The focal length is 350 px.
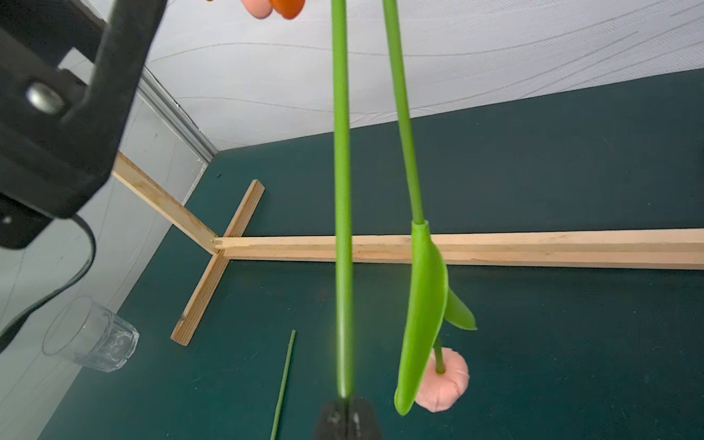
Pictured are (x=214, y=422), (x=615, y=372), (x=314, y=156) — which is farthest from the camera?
(x=314, y=156)

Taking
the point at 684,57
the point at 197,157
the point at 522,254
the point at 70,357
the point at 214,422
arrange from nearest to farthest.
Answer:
the point at 522,254, the point at 214,422, the point at 684,57, the point at 70,357, the point at 197,157

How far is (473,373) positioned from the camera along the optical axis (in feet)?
1.06

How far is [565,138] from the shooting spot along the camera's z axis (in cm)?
44.1

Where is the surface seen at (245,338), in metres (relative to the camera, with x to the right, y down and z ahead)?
(-0.139, 0.143, 0.451)

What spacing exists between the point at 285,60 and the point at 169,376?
479 mm

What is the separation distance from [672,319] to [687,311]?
1.2 centimetres

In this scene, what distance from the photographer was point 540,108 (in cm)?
48.9

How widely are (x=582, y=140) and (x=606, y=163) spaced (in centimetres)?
4.3

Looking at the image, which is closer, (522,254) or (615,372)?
(615,372)

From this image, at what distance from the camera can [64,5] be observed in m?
0.11

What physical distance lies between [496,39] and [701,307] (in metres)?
0.35

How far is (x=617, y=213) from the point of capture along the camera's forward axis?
0.36m

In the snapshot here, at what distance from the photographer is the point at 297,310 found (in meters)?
0.44

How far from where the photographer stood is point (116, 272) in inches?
25.58

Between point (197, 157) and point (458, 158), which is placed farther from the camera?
point (197, 157)

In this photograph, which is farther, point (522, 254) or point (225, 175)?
point (225, 175)

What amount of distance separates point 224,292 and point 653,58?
61.6 centimetres

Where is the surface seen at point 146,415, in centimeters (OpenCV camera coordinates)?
(-26.6, 23.5, 44.1)

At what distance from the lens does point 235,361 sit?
436 millimetres

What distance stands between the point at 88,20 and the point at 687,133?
0.51 m

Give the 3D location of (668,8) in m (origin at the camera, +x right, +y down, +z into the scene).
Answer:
(0.340, -0.213, 0.401)

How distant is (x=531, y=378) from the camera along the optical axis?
1.000 feet
